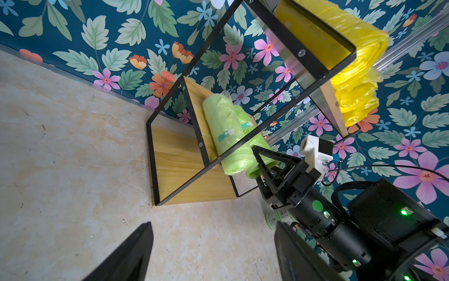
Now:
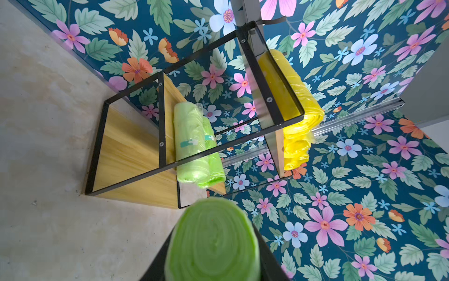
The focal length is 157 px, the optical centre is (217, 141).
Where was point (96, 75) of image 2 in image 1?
[133, 103]
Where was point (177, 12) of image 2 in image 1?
[177, 9]
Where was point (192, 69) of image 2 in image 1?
[209, 59]
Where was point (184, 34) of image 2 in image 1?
[191, 28]
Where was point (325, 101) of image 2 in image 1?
[386, 19]
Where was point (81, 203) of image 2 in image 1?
[155, 213]
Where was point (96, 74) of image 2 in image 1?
[133, 102]
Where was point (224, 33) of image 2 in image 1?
[229, 3]
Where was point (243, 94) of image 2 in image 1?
[271, 60]
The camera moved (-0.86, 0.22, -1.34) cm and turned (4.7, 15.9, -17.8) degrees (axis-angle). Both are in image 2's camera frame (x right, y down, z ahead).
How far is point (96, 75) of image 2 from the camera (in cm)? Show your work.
Same point in image 1: (133, 103)
Lens distortion: small
Corrected for the turn = (133, 103) rotated by (-4.7, -15.9, 17.8) degrees = (88, 75)
Parallax in x = 88 - 96 = -8 px, too small to triangulate
Depth ≈ 39.7 cm
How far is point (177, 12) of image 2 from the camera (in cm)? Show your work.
Same point in image 1: (177, 9)
Lens distortion: small, but non-square pixels can throw off triangulation
Depth ≈ 34.9 cm
